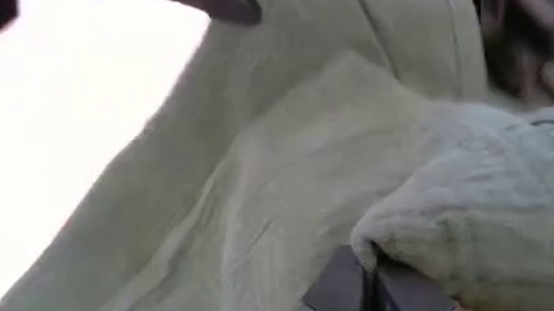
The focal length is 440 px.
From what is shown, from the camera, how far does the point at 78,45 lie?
15.65 inches

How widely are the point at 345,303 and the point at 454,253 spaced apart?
1.14 inches

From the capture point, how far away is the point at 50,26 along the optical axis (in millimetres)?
432

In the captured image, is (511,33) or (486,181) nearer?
(486,181)

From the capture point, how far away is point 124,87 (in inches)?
13.49

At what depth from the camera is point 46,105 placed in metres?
0.378

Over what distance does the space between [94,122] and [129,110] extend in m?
0.032

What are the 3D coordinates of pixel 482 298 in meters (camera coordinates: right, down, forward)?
(0.044, 0.030, 0.087)

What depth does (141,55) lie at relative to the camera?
35.2 cm

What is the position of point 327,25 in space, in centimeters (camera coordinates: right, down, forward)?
(2.1, -5.3, 18.4)

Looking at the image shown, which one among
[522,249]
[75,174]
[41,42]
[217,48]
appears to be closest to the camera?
[522,249]

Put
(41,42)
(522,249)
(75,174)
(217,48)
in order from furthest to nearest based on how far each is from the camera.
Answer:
(41,42)
(75,174)
(217,48)
(522,249)

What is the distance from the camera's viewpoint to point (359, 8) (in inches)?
7.06

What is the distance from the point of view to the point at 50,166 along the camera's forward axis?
0.339m

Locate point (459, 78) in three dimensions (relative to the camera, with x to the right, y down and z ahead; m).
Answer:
(0.071, -0.030, 0.169)

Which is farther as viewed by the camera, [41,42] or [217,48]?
[41,42]

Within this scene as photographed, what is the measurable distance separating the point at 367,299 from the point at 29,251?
29.6 cm

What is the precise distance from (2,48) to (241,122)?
0.367 meters

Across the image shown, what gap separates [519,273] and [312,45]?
127 mm

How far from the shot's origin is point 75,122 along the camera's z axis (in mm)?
350

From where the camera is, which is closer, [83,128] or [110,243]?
[110,243]

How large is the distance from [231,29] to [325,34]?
1.60 inches

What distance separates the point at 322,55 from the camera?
0.186 metres
